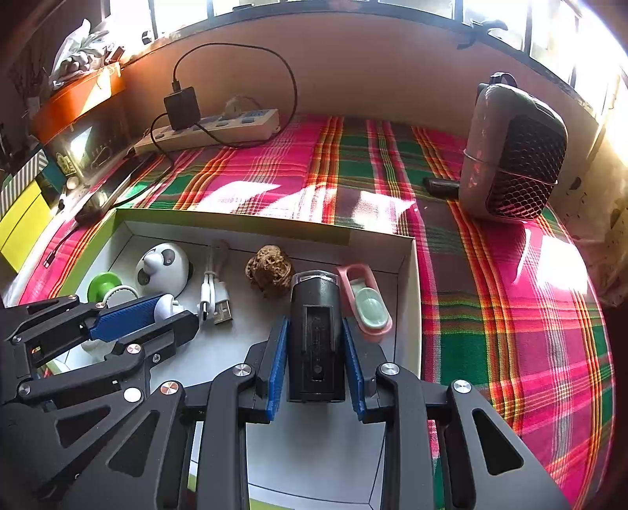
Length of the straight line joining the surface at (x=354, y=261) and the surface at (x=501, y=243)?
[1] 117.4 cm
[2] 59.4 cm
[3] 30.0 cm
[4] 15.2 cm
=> [4]
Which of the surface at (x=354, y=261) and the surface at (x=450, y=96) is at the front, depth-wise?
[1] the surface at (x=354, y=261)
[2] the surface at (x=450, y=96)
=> [1]
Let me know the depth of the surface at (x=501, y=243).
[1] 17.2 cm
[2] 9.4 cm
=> [1]
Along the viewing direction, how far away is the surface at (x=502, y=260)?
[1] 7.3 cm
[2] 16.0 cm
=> [2]
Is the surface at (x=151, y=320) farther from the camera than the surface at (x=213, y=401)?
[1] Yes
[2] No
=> [1]
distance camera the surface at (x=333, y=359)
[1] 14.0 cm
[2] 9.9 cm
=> [2]
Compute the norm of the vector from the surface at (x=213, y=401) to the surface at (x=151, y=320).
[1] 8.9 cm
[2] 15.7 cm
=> [1]
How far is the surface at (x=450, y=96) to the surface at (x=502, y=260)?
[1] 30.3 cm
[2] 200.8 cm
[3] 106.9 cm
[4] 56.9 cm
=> [1]
